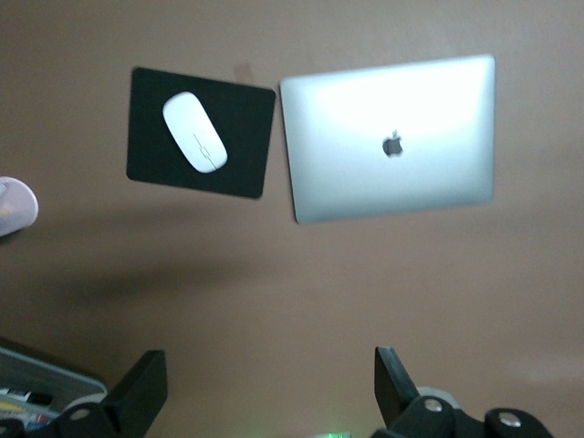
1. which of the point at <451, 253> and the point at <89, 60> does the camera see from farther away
The point at <451, 253>.
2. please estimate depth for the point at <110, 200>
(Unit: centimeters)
53.7 cm.
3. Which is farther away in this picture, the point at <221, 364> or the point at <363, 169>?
The point at <221, 364>.
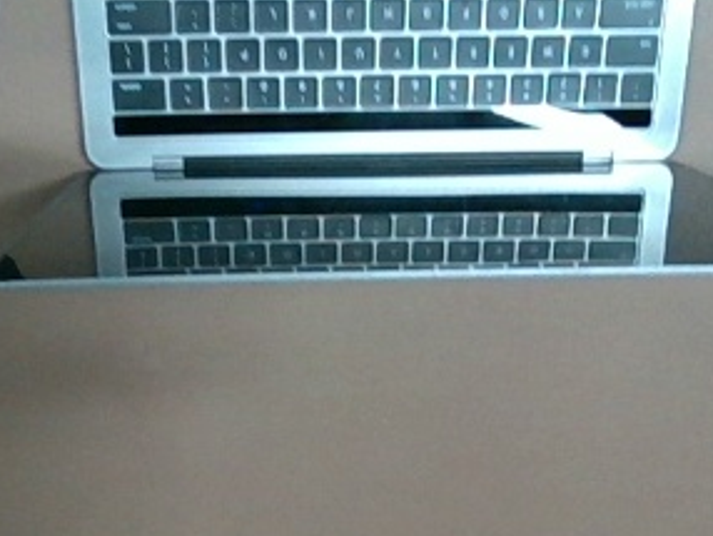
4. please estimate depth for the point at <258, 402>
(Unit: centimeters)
53.9 cm.
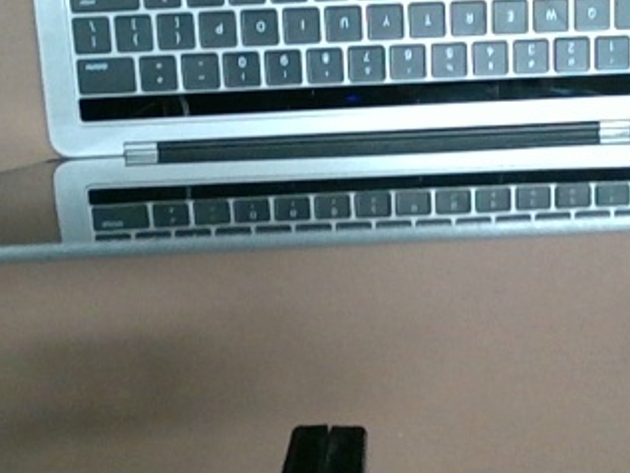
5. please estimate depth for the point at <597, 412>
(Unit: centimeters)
38.8 cm.
